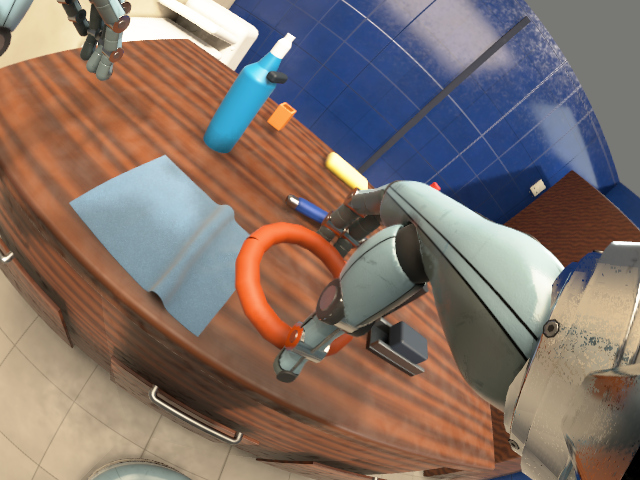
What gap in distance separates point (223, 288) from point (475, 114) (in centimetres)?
248.3

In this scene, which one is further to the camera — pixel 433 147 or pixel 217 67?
pixel 433 147

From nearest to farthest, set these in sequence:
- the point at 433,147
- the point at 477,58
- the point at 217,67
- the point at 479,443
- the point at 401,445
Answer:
the point at 401,445 < the point at 479,443 < the point at 217,67 < the point at 477,58 < the point at 433,147

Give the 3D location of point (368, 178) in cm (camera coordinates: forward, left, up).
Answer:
(258.6, -45.7, 57.9)

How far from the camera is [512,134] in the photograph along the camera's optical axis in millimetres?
1999

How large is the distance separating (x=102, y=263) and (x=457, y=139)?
2.579 m

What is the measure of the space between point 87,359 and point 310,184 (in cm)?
99.2

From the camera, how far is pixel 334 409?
0.357m

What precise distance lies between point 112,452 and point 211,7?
97.83 inches

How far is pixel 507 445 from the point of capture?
1036 millimetres

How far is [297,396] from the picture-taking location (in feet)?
1.101

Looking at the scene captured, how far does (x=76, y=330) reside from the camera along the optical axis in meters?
0.554

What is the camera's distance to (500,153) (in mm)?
2131

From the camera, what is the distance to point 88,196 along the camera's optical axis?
11.19 inches

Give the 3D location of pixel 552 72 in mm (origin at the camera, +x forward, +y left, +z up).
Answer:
(1552, -2036, 1467)

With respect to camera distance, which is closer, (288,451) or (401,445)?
(401,445)

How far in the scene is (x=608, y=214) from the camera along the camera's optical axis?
1.255 meters

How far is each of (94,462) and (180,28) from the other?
7.651 feet

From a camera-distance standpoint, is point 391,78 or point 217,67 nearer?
point 217,67

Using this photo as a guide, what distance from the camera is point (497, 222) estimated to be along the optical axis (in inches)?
99.15

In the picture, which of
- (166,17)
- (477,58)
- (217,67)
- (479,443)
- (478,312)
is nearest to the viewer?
(478,312)

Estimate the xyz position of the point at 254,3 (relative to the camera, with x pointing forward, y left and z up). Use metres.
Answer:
(1.795, 0.569, 2.054)

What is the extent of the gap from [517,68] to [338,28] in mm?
1556
